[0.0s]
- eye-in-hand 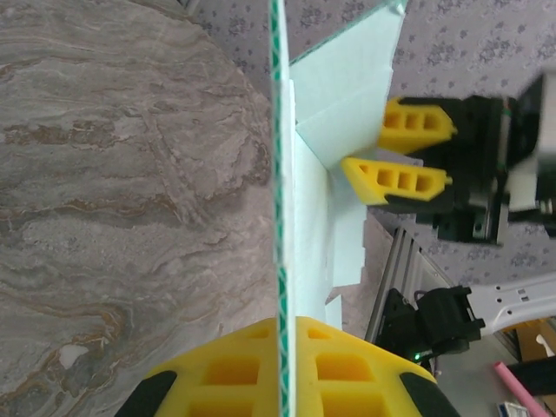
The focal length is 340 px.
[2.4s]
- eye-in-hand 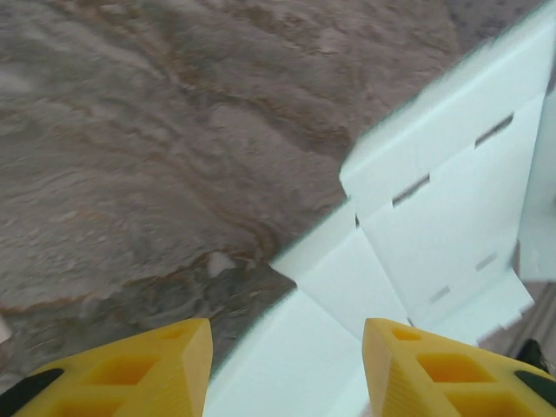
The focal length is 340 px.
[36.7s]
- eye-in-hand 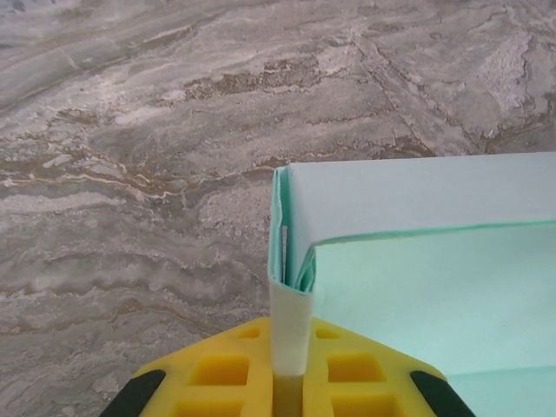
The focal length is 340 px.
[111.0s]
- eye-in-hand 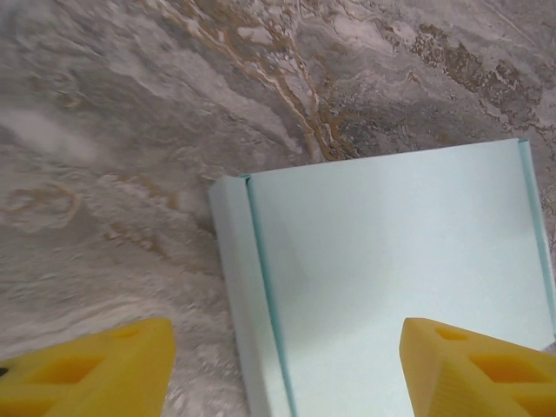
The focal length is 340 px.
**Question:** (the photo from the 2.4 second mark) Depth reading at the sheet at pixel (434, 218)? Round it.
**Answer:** 18 centimeters

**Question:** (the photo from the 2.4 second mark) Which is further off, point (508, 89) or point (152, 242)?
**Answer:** point (152, 242)

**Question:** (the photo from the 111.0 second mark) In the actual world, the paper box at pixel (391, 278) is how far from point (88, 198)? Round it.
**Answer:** 12 centimeters

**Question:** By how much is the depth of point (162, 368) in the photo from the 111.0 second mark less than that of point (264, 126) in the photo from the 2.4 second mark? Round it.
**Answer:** 22 centimeters

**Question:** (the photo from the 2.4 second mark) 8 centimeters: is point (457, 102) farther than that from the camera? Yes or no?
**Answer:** yes

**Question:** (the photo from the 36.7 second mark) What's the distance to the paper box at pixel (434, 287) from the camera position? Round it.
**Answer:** 11 centimeters

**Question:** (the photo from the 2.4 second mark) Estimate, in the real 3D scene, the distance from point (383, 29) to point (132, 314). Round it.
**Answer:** 46 centimeters

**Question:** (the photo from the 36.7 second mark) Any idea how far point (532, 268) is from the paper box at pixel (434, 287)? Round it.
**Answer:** 3 centimeters

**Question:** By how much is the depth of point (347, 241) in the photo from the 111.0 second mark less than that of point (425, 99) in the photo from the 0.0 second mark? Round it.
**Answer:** 9 centimeters

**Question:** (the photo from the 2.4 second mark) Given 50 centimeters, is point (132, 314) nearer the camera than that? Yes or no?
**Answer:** yes

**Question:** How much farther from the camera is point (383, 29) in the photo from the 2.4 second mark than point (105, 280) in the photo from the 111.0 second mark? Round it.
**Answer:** 34 centimeters

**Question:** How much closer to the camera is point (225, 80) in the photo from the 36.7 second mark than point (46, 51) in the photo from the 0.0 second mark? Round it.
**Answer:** 17 centimeters

